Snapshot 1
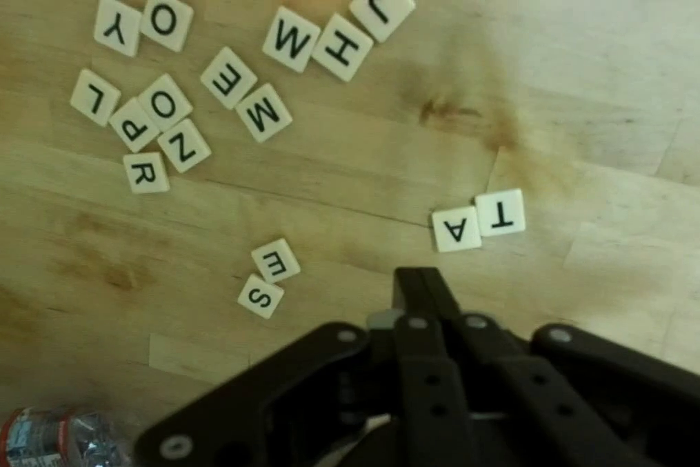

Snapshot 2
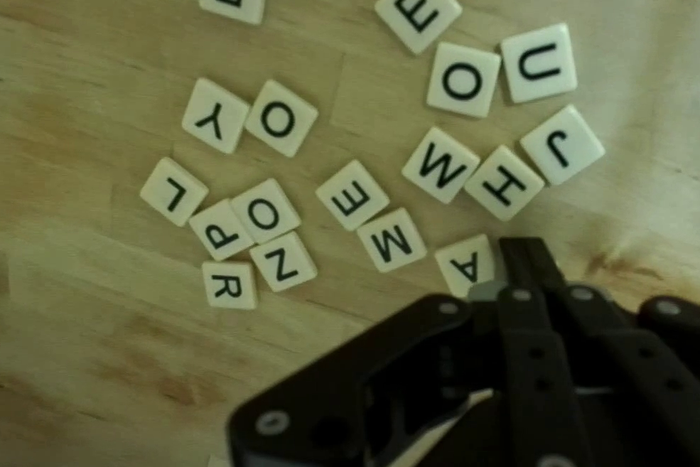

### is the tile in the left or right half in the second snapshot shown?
right

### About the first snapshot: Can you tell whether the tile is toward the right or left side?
right

